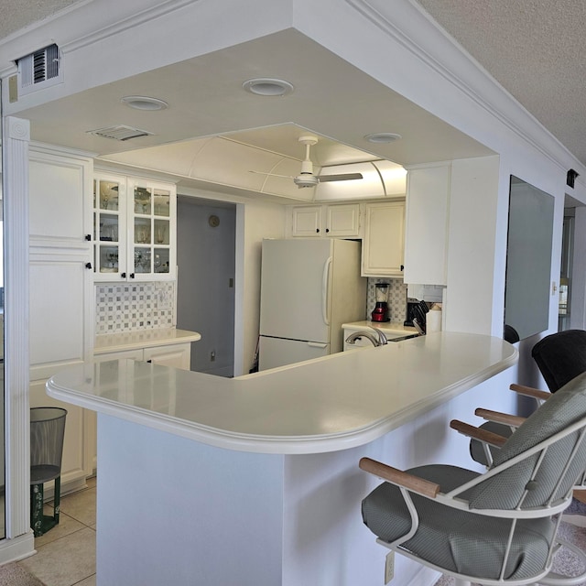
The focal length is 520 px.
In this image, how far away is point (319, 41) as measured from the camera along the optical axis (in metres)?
1.46

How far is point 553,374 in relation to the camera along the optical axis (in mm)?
3229

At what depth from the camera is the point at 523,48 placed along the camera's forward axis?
212 centimetres

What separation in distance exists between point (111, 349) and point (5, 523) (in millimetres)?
1211

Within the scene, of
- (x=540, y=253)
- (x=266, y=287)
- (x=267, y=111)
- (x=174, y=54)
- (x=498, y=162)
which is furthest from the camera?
(x=266, y=287)

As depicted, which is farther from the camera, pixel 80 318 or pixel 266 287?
pixel 266 287

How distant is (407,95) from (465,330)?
157cm

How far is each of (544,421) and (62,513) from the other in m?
2.72

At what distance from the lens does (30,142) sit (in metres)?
2.72

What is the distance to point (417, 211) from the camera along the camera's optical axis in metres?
3.19

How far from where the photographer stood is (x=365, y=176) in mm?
4637

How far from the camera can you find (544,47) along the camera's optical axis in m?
2.10

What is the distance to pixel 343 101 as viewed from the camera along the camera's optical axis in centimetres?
196

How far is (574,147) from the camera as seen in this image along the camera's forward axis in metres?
3.89

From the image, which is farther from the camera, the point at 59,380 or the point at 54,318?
the point at 54,318

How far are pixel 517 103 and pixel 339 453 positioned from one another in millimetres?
2207

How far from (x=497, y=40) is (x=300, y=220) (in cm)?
339

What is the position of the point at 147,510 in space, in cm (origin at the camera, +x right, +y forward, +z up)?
(-48, 172, -72)

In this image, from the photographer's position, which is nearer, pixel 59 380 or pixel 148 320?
pixel 59 380

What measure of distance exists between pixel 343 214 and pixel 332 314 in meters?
1.00

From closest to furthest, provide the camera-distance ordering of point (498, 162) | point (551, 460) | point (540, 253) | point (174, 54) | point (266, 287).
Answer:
1. point (551, 460)
2. point (174, 54)
3. point (498, 162)
4. point (540, 253)
5. point (266, 287)

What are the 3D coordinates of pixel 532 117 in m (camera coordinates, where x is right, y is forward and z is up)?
(1.42, 3.09, 1.04)

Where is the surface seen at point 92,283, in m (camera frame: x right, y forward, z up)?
(-1.18, 3.09, 0.06)
